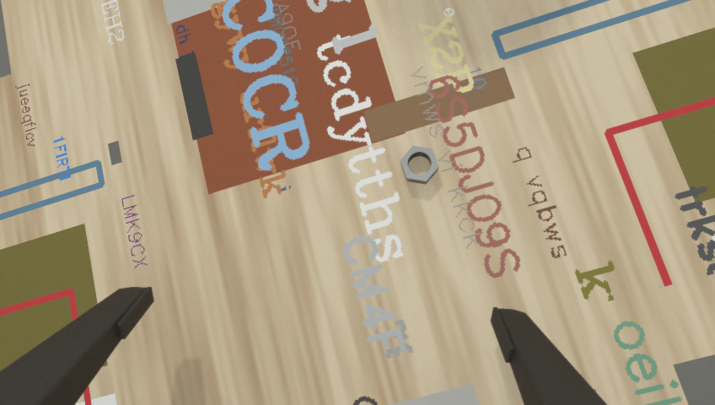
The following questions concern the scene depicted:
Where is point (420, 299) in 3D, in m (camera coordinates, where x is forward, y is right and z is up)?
(0.123, 0.018, -0.028)

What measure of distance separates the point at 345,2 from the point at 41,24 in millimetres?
109

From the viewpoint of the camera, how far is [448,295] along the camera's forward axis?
0.122m

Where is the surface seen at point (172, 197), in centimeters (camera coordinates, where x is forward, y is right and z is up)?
(13.8, -5.9, 0.1)

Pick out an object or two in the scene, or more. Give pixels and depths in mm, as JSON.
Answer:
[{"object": "nut", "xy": [424, 153], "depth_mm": 124}]

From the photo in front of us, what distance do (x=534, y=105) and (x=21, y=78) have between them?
0.564 feet

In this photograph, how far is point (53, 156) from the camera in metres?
0.146

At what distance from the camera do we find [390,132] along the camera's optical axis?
131 millimetres

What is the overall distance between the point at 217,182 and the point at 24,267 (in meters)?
0.070

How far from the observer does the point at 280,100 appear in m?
0.137

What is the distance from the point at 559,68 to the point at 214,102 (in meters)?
0.106

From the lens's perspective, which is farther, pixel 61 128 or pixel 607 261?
pixel 61 128

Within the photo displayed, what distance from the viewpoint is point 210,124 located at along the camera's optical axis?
13.9 cm

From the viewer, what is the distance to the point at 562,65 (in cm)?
12.7

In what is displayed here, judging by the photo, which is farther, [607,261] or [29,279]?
[29,279]

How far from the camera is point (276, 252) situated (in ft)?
0.428

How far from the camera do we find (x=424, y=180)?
12.2cm
